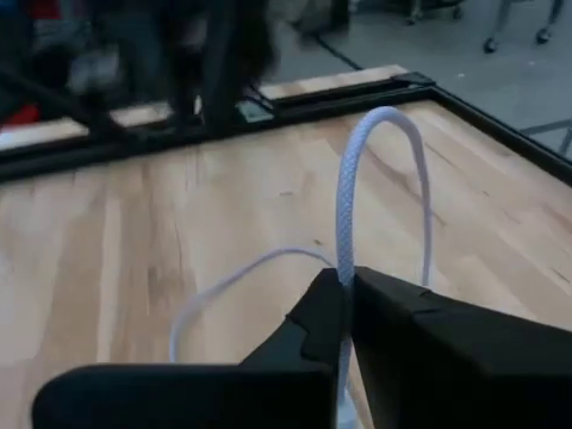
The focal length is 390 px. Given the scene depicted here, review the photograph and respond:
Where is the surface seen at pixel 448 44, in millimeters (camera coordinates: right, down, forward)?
(1443, -1504, 3357)

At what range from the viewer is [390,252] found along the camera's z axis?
1.273ft

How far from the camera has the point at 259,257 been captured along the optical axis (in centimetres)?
39.1

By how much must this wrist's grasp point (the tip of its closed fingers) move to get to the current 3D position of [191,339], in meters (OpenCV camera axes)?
(-0.093, 0.084, 0.214)

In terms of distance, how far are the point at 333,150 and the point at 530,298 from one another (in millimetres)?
312

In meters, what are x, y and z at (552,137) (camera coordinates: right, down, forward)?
(1.453, -0.419, 2.036)

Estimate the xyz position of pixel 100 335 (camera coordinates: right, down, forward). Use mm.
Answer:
(-157, 103, 330)

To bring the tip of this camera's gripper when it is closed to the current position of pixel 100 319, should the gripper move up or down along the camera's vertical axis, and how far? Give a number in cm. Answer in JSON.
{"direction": "down", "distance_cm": 7.4}

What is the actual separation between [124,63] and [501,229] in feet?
1.261

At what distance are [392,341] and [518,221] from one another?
1.385 ft

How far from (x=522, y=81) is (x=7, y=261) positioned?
3129mm

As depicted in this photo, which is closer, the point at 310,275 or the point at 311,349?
the point at 311,349

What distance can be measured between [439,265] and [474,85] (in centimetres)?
271.4

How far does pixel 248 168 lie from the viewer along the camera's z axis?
524mm

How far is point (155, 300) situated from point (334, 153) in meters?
0.315

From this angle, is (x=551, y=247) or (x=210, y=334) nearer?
(x=210, y=334)

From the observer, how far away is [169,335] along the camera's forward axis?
327mm

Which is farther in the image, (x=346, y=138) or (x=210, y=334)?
(x=346, y=138)

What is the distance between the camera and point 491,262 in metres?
0.368

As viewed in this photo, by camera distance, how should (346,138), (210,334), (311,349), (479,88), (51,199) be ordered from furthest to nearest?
(479,88), (346,138), (51,199), (210,334), (311,349)

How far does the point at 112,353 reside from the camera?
316 mm

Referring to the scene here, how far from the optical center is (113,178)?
0.525m

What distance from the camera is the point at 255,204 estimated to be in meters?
0.462

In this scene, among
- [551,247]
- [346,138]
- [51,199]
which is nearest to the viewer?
[551,247]

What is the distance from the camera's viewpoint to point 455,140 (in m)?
0.560

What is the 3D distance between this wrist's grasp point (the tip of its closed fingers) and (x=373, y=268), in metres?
0.275

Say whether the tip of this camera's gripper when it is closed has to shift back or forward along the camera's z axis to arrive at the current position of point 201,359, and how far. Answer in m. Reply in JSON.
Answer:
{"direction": "forward", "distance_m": 0.199}
